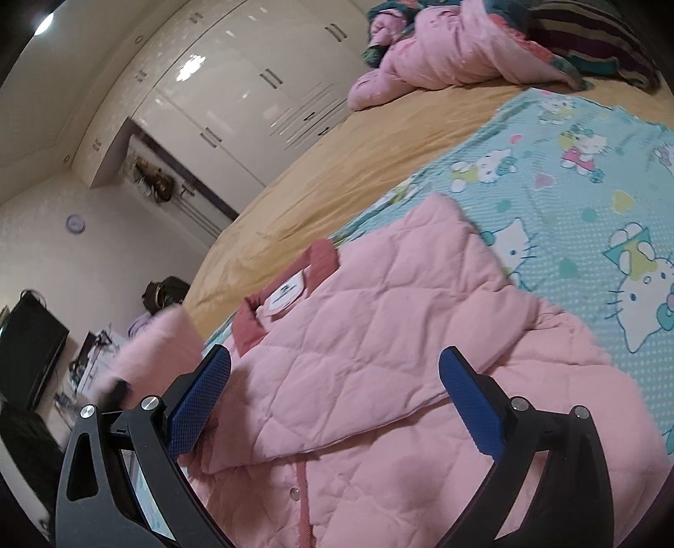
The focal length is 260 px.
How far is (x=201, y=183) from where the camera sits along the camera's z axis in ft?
7.58

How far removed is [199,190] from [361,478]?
9.493 feet

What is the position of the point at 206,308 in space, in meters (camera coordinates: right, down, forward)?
(-0.443, 0.110, 0.809)

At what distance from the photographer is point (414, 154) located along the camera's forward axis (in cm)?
48.8

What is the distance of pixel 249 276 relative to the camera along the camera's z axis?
670 mm

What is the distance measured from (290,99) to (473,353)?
8.374 feet

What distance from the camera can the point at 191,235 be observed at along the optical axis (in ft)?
9.96

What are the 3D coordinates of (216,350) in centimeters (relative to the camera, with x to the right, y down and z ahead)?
(-5.1, 3.1, 10.0)

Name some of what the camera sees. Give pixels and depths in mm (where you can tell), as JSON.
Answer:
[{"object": "pink quilted jacket", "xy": [371, 363], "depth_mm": 199}, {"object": "tan bedspread", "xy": [337, 160]}, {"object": "dark pink collar", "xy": [324, 257], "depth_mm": 382}, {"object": "blue cartoon-print sheet", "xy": [590, 177]}, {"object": "dark screen", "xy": [30, 358]}]

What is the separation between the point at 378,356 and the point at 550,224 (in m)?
0.22

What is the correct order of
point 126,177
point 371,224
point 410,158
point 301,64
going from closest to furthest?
point 371,224
point 410,158
point 301,64
point 126,177

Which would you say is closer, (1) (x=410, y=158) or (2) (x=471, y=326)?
(2) (x=471, y=326)

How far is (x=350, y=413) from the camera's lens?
7.17 inches

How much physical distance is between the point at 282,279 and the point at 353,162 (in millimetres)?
452

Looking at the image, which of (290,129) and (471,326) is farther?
(290,129)

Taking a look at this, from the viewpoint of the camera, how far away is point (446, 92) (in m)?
0.63

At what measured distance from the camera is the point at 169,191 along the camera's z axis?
238.8 cm

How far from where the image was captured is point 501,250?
227mm
